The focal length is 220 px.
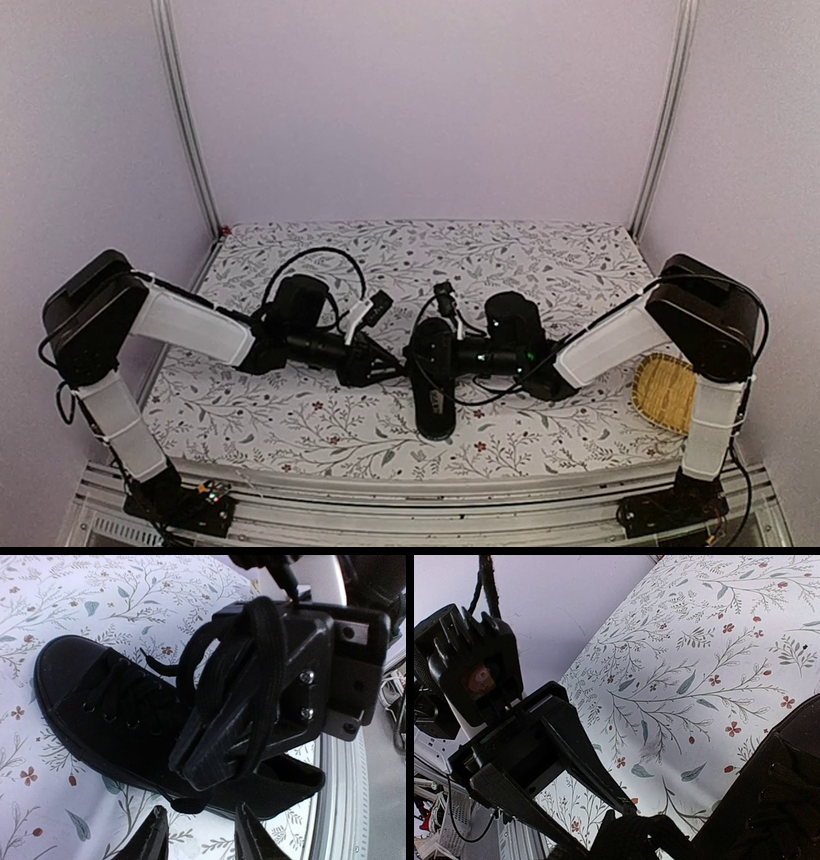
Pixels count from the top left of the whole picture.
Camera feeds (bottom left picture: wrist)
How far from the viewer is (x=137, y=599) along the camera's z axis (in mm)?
275

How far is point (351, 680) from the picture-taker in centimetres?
9.3

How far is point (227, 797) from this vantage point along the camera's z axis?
0.145 meters

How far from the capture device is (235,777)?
0.283ft

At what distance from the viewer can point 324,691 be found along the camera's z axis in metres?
0.094

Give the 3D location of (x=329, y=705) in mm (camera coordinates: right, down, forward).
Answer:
(69, 0, 103)

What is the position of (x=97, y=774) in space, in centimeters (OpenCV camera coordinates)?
(-7.9, 5.3, 14.7)

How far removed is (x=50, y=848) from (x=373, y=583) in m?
0.278

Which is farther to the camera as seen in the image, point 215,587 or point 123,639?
point 215,587

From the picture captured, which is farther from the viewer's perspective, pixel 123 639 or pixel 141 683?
pixel 123 639

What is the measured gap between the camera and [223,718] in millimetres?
76

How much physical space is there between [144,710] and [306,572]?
0.125 metres

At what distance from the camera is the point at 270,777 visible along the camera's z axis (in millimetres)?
148

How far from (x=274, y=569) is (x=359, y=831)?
370mm

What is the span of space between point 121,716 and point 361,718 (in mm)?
146

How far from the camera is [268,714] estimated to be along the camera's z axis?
0.242 feet

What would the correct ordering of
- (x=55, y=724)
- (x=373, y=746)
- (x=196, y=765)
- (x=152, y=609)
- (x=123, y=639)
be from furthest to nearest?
1. (x=373, y=746)
2. (x=152, y=609)
3. (x=123, y=639)
4. (x=55, y=724)
5. (x=196, y=765)

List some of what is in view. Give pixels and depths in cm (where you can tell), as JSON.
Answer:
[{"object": "black lace", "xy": [267, 682]}, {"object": "shoe", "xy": [95, 714], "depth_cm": 13.4}]
